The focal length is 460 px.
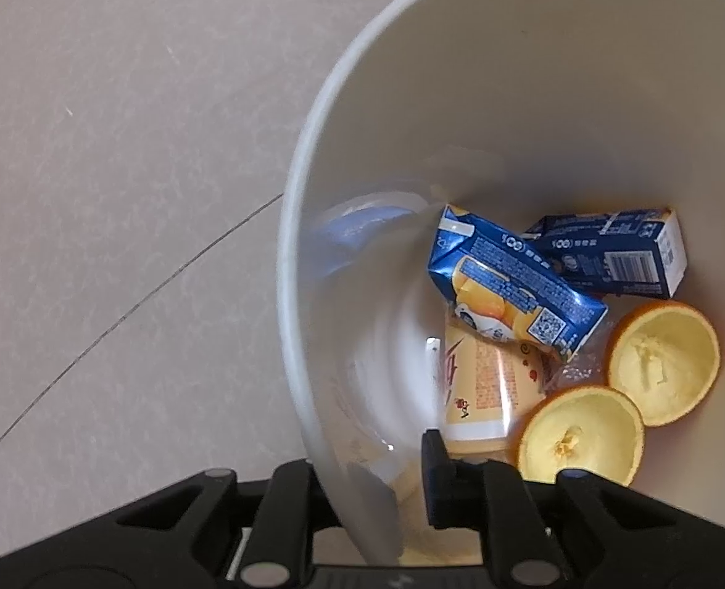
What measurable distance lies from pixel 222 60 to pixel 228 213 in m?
0.17

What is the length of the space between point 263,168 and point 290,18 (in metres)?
0.18

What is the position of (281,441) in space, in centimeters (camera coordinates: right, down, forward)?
(-6.2, 10.7, 33.0)

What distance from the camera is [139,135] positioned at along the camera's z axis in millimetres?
409

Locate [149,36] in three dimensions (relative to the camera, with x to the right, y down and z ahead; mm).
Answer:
(-253, -301, 437)

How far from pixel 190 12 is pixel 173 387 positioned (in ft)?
1.34

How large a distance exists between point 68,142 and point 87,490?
0.36 m

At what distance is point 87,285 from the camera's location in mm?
378

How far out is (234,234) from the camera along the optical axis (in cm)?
36.8

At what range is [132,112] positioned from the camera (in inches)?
16.39

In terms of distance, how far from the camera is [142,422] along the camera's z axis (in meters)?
0.34

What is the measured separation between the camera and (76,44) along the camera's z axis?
46.2 cm

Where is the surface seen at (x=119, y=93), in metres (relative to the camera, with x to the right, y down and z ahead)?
(-0.270, -0.224, 0.426)

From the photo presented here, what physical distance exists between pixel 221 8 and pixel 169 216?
0.824 feet

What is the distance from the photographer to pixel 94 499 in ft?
1.09

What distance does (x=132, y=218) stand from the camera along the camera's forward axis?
0.39m

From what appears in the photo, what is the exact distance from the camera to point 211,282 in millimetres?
361
